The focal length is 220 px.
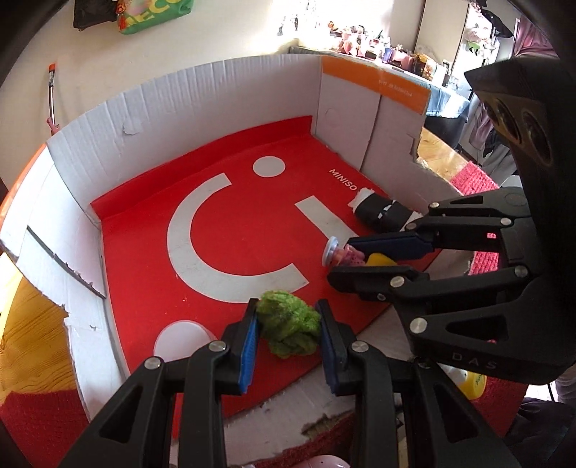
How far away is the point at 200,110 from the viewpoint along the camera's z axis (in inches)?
6.59

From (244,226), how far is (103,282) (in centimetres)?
12.9

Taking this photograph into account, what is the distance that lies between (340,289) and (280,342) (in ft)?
0.174

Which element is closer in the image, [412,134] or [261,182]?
[412,134]

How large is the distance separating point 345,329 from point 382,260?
0.055m

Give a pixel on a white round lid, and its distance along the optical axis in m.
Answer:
(182,340), 0.100 m

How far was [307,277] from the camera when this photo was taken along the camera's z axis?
0.145 meters

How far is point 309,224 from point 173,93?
163 millimetres

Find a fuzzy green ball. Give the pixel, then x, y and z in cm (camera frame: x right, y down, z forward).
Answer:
[290,328], at (0.1, 4.2, 9.3)

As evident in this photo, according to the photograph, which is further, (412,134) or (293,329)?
(412,134)

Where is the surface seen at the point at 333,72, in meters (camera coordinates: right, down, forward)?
(0.046, -0.168, 0.180)

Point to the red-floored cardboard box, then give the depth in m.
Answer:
(223, 104), 0.176 m

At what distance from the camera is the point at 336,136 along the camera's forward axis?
8.95 inches

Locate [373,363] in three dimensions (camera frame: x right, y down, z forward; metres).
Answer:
(0.030, 0.045, 0.064)

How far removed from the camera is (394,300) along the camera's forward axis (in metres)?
0.092

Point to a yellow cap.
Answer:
(472, 383)

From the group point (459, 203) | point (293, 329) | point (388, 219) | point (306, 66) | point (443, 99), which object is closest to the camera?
point (293, 329)

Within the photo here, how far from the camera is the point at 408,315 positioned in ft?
0.258

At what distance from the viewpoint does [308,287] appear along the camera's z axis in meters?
0.140

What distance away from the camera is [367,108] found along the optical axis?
17.5 centimetres

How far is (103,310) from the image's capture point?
0.379 feet
